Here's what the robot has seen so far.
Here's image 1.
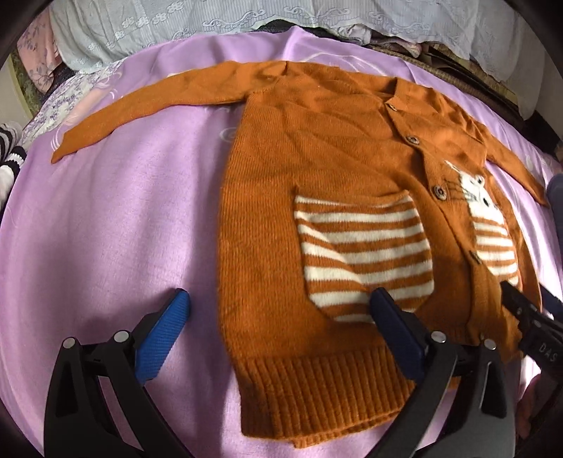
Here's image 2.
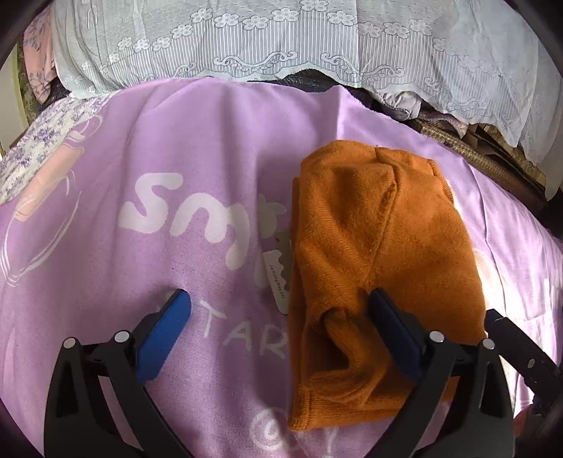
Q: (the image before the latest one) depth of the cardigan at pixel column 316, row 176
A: around 0.14 m
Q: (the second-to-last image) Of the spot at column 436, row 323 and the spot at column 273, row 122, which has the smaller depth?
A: the spot at column 436, row 323
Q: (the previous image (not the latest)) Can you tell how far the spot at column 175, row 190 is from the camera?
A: around 0.14 m
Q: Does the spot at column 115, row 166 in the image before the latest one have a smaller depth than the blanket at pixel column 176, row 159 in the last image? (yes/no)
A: yes
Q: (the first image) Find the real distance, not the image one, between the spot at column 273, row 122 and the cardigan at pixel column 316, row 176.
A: around 0.07 m
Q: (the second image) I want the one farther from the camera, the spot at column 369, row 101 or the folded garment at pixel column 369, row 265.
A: the spot at column 369, row 101
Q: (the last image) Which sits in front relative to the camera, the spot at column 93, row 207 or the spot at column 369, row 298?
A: the spot at column 369, row 298
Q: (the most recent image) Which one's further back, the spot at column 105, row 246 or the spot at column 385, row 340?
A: the spot at column 105, row 246
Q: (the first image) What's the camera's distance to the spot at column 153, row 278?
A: around 0.11 m
